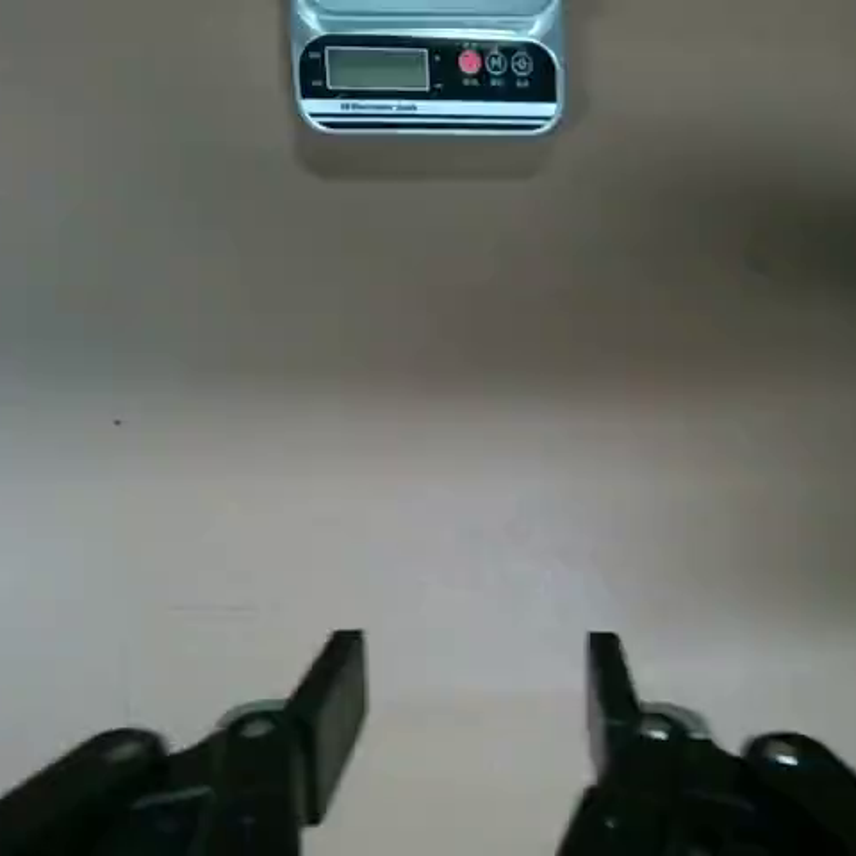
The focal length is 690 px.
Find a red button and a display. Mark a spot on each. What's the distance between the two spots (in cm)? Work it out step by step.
Red button: at (469, 61), depth ~ 37.9 cm
Display: at (398, 70), depth ~ 37.4 cm
Difference in the image plane ~ 3.9 cm
Depth difference = 37.9 - 37.4 = 0.5 cm
Total distance = sqrt(difference in the image plane**2 + depth difference**2) = sqrt(3.9**2 + 0.5**2) = 3.9 cm
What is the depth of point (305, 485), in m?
0.41
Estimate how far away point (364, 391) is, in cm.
41.2
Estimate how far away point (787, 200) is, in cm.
43.5
